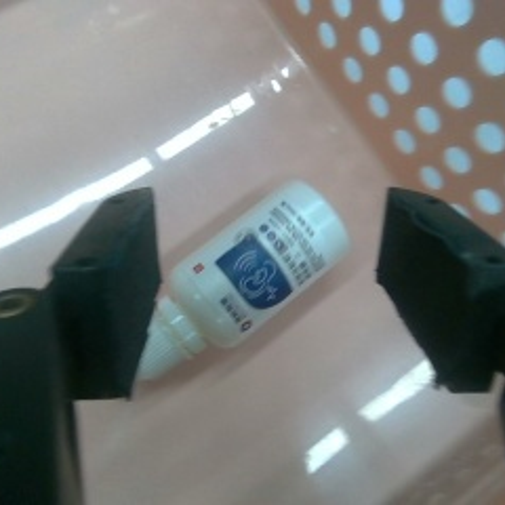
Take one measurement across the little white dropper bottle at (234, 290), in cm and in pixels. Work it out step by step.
Real size ≈ 3.1 cm
Edge pixels: (200, 248), (261, 323)
Apparent size = √((261 − 200)² + (323 − 248)²) = 97 px
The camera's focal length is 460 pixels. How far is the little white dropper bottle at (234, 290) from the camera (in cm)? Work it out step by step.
Depth = focal length × real size / apparent size = 460 × 3.1 / 97 = 14.7 cm
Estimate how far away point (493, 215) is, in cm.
13.6
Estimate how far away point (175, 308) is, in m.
0.148
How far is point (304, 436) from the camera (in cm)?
15.4
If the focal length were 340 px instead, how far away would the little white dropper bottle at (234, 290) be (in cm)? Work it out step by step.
Depth = focal length × real size / apparent size = 340 × 3.1 / 97 = 10.9 cm
